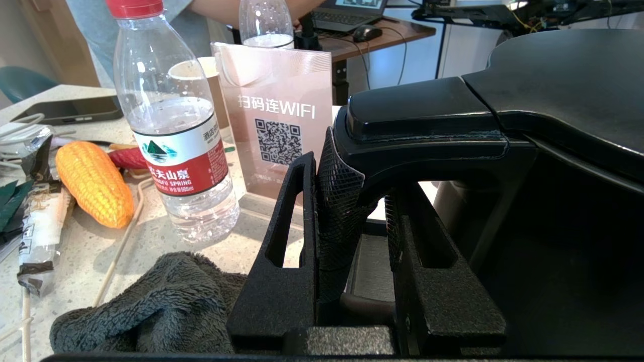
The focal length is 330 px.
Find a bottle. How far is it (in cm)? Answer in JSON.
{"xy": [164, 94], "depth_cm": 22.2}
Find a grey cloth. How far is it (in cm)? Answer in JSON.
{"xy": [166, 315], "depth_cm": 18.3}
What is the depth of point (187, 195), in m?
0.267
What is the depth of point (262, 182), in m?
0.330
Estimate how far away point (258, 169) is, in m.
0.321
